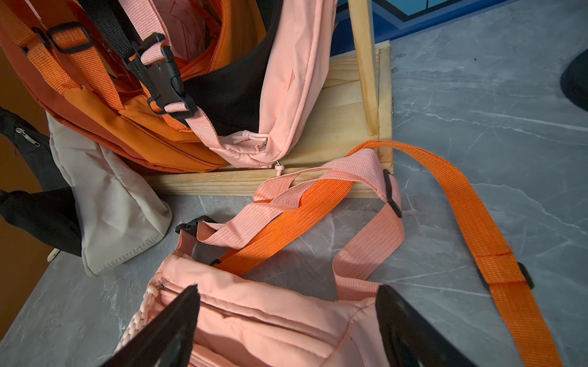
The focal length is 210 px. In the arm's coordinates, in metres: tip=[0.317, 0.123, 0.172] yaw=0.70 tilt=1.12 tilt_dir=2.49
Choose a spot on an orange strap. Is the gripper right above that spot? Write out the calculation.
Orange strap: at (495, 259)
Going straight down, the gripper lands at: (341, 315)
Gap right in the image ≈ 0.132 m
Gap up in the image ≈ 0.039 m
Image right, in the arm's axes = (cos(yaw), sin(yaw)) = (cos(0.70), sin(0.70)) = (0.765, 0.644)
Image up, in the arm's axes = (-sin(yaw), cos(yaw)) = (-0.644, 0.765)
Move = gap right × image right + gap up × image up = 0.132 × (0.765, 0.644) + 0.039 × (-0.644, 0.765) = (0.076, 0.115) m
Goal = tip + move = (0.317, 0.123) + (0.076, 0.115) = (0.393, 0.238) m
Distance to move = √(0.076² + 0.115²) = 0.138 m
Lined up (within 0.02 m)? 0.138 ≥ 0.02, so no
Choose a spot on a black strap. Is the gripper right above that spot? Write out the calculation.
Black strap: at (111, 14)
Going straight down, the gripper lands at: (341, 315)
Gap right in the image ≈ -0.138 m
Gap up in the image ≈ 0.210 m
Image right, in the arm's axes = (cos(yaw), sin(yaw)) = (cos(0.70), sin(0.70)) = (0.765, 0.644)
Image up, in the arm's axes = (-sin(yaw), cos(yaw)) = (-0.644, 0.765)
Move = gap right × image right + gap up × image up = -0.138 × (0.765, 0.644) + 0.210 × (-0.644, 0.765) = (-0.241, 0.072) m
Goal = tip + move = (0.317, 0.123) + (-0.241, 0.072) = (0.076, 0.195) m
Distance to move = √((-0.241)² + 0.072²) = 0.252 m
Lined up (within 0.02 m)? 0.252 ≥ 0.02, so no
